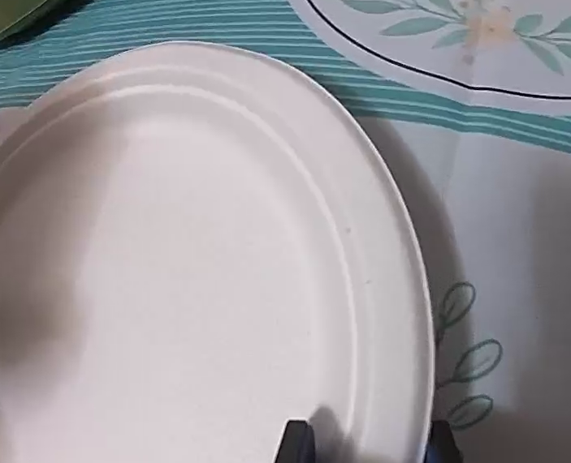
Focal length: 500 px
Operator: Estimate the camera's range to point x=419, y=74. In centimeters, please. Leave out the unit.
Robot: 16.0
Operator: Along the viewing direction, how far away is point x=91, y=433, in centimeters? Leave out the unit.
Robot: 14.9
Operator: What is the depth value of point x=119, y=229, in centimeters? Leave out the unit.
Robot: 16.9
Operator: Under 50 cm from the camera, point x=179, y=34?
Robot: Yes
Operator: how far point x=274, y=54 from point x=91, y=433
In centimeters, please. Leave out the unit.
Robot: 14.9
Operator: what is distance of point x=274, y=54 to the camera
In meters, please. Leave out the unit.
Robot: 0.180
